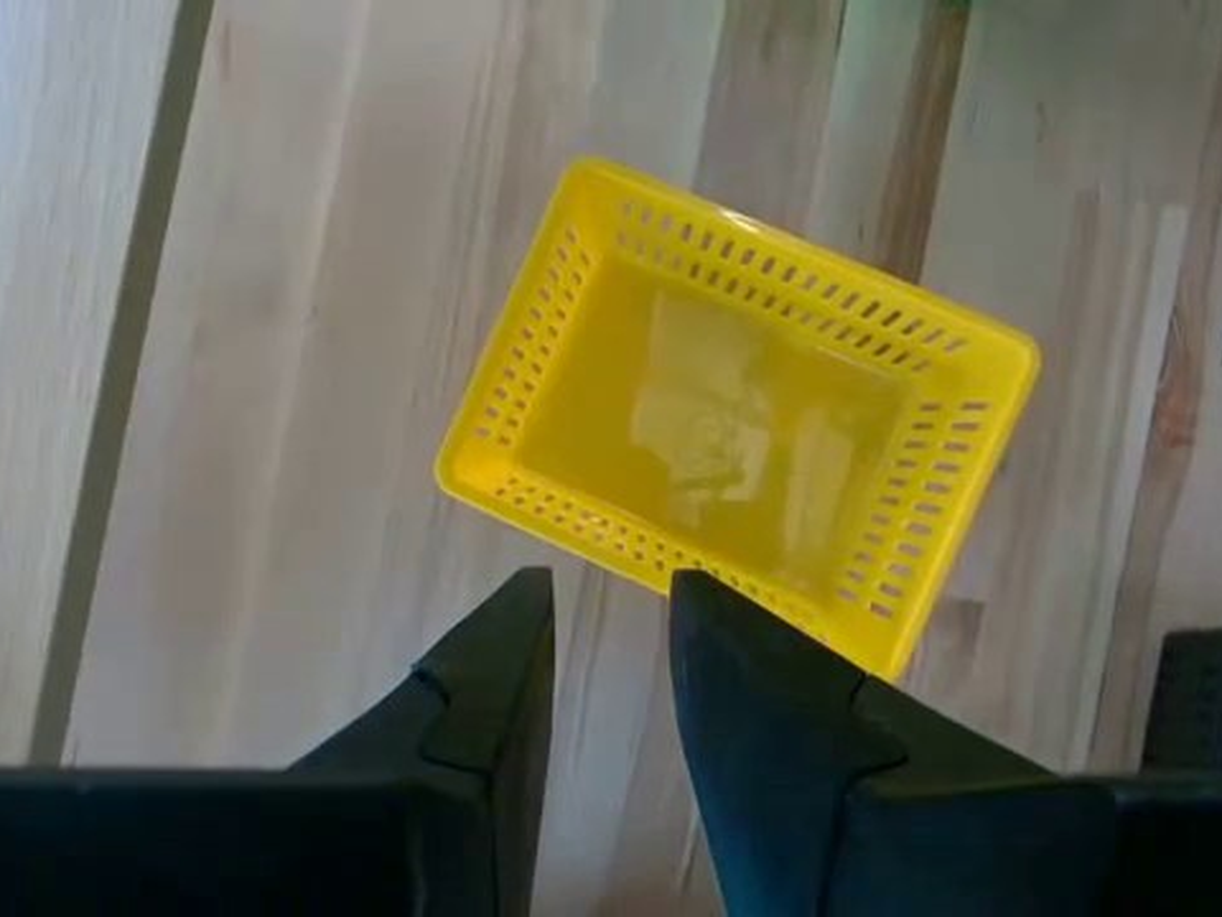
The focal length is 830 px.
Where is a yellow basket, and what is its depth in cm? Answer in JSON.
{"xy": [737, 421], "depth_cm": 30.3}
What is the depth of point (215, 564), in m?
0.32
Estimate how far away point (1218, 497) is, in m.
0.29
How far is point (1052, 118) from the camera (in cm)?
29.8
